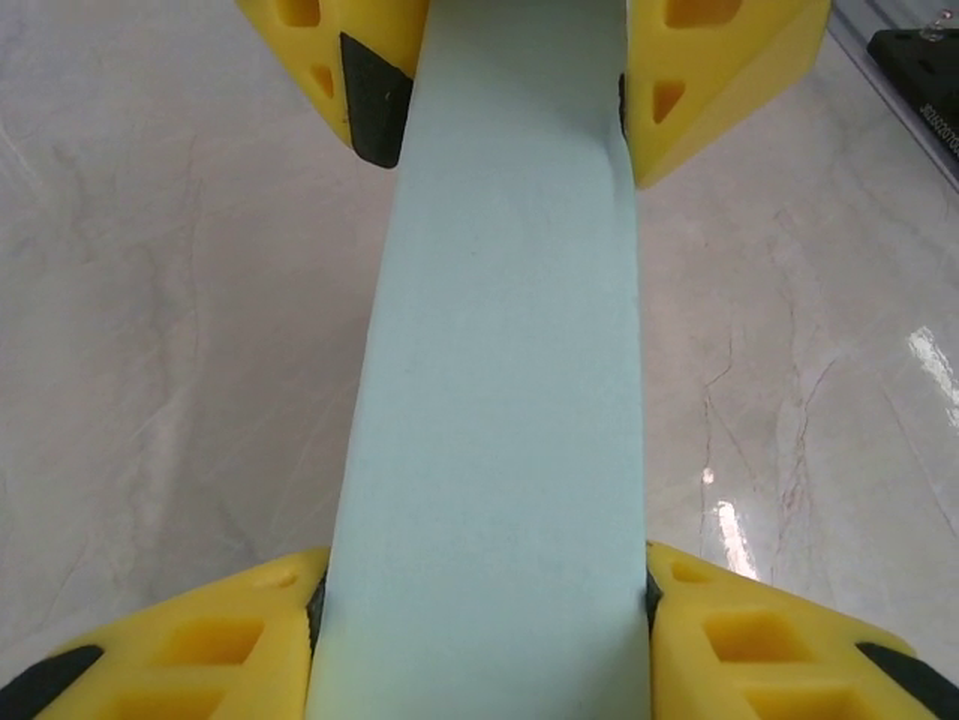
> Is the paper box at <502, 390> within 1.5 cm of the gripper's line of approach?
no
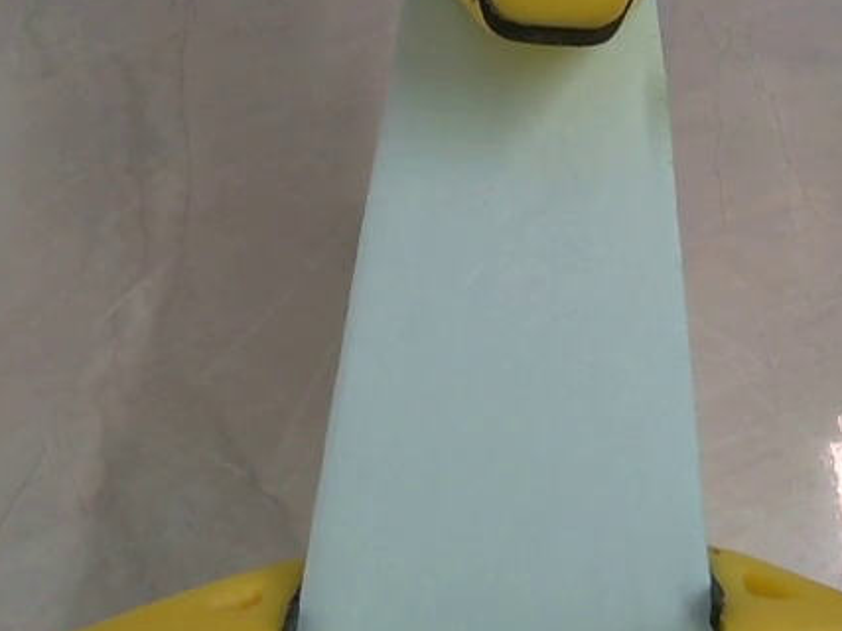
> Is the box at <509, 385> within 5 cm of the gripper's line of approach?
yes
